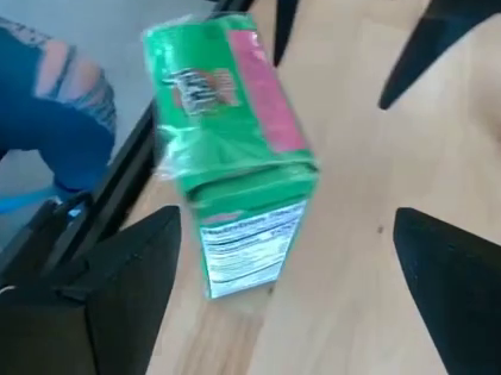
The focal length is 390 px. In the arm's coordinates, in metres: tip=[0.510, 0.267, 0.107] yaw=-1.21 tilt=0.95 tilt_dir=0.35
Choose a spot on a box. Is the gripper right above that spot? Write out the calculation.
Box: at (232, 161)
Where the gripper would land: (273, 315)
Offset right in the image ~ -0.018 m
Offset up in the image ~ 0.015 m
Image right, in the arm's axes = (cos(yaw), sin(yaw)) = (cos(-1.21), sin(-1.21)) = (0.353, -0.936)
Image up, in the arm's axes = (-sin(yaw), cos(yaw)) = (0.936, 0.353)
Move = offset right * image right + offset up * image up = -0.018 * (0.353, -0.936) + 0.015 * (0.936, 0.353) = (0.008, 0.022) m
New position = tip + move = (0.510, 0.267) + (0.008, 0.022) = (0.518, 0.289) m
Distance to move = sqrt(0.008**2 + 0.022**2) = 0.023 m
Lined up (within 0.02 m)? 0.023 >= 0.02, so no
